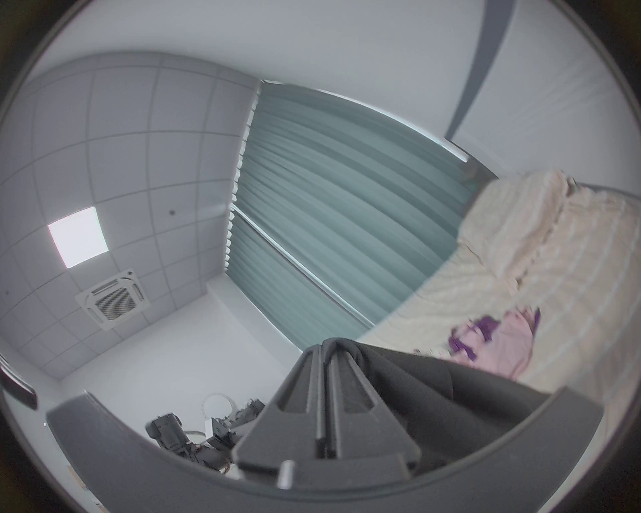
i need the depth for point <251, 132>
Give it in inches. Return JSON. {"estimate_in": 71.5}
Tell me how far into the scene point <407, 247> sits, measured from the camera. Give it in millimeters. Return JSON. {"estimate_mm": 1430}
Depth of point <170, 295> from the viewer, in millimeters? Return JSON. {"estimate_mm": 2413}
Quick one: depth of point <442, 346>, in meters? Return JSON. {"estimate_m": 0.447}
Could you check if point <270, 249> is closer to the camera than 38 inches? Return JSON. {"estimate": false}
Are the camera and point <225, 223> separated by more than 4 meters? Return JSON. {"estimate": false}
